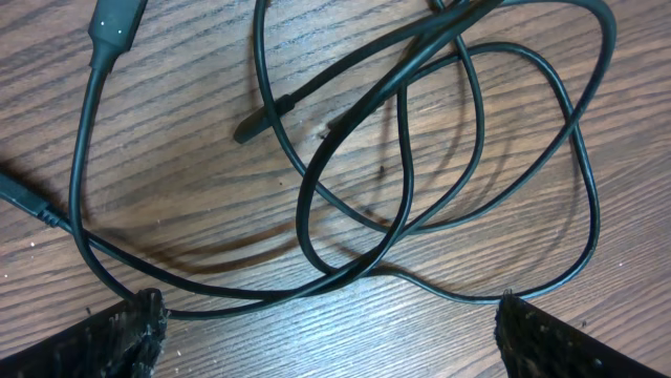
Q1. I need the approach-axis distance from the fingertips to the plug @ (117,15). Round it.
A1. Approx. 8 centimetres.

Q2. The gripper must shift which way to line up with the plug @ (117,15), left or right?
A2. Left.

